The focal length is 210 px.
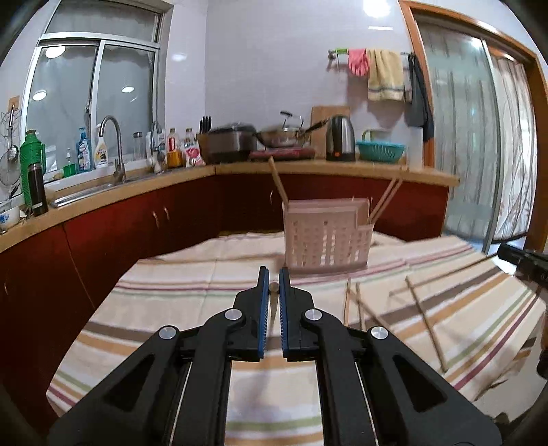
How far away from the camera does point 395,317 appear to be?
28.4 centimetres

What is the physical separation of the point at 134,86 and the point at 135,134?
44.3 centimetres

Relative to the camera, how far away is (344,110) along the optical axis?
1.149 m

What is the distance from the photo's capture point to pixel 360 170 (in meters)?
0.742

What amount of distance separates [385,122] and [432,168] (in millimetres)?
410

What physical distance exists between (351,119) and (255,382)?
138.6cm

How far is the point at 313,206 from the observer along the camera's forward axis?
0.429m

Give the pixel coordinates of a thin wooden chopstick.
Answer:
(273,288)

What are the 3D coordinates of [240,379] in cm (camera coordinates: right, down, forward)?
(-4.2, 19.7, 20.8)

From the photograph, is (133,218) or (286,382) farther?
(133,218)

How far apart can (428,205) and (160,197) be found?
1.062 meters

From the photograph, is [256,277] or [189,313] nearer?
[189,313]

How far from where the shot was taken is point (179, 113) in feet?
4.463

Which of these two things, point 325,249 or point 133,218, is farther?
point 133,218

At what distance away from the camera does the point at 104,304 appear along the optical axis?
308mm

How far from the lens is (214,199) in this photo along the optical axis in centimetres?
106.0

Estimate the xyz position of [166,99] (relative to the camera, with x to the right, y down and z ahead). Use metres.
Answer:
(-0.799, -0.904, 1.228)

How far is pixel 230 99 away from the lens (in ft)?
4.833
